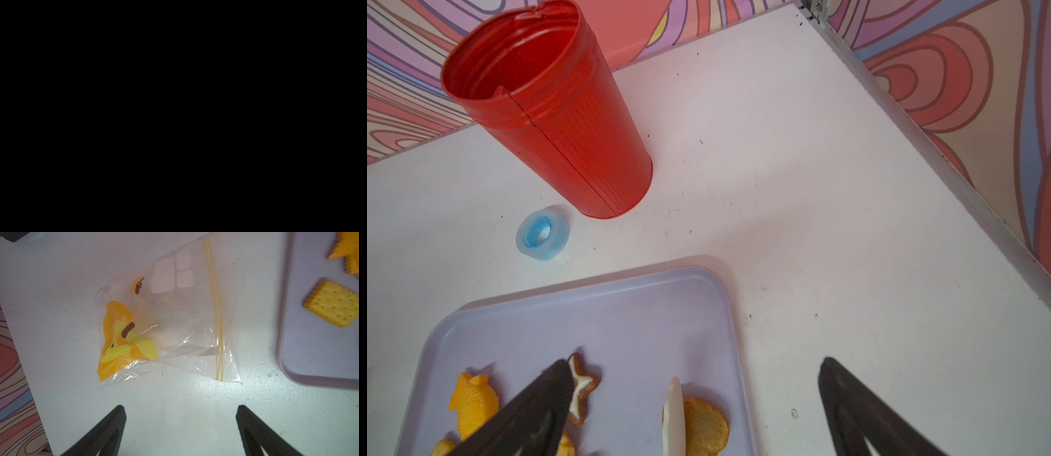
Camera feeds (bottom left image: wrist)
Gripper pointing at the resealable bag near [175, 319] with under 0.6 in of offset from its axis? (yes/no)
no
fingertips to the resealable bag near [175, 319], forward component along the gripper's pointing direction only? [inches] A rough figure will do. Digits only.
5
